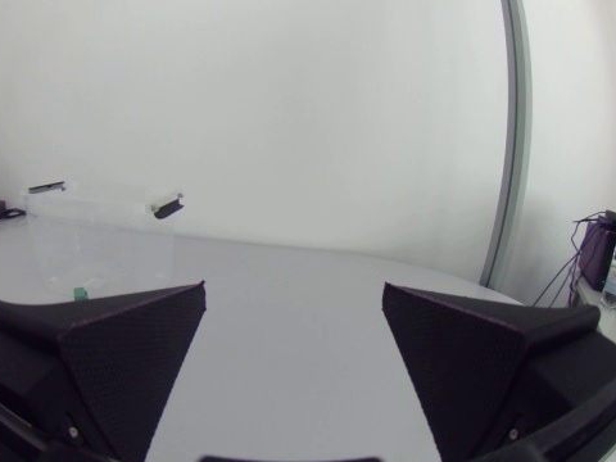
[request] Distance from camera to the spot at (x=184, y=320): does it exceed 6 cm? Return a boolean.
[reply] True
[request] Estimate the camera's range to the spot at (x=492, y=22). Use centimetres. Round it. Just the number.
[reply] 67
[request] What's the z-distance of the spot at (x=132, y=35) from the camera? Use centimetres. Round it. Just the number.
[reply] 62
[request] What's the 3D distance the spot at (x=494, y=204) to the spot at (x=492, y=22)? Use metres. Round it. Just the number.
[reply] 0.66
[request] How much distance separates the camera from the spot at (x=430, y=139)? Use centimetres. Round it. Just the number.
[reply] 77
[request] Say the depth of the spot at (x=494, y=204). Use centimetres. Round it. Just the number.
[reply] 84
